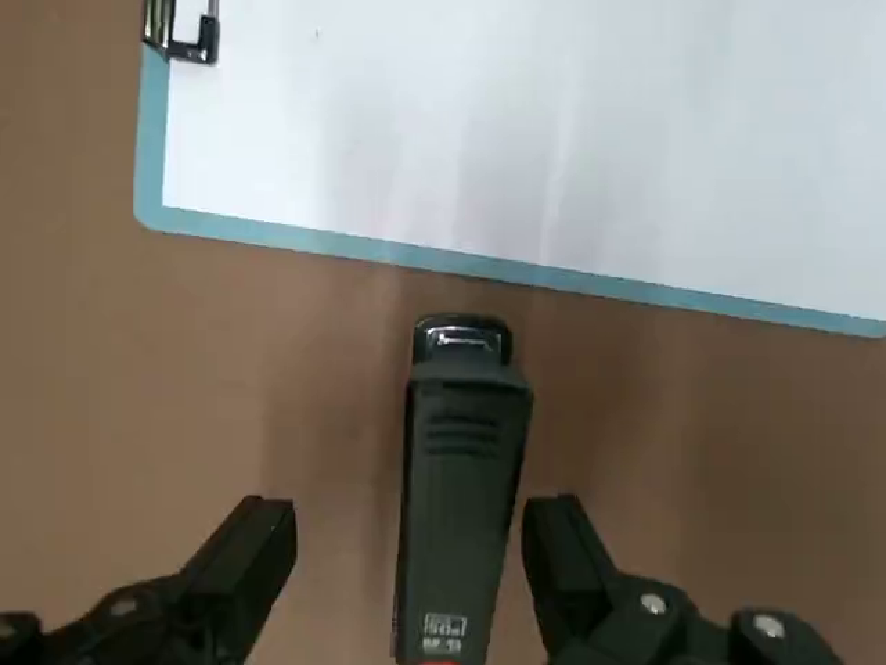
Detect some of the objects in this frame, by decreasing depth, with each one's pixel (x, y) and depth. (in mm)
1. blue whiteboard: [151, 208]; 210 mm
2. black metal clip: [208, 50]; 195 mm

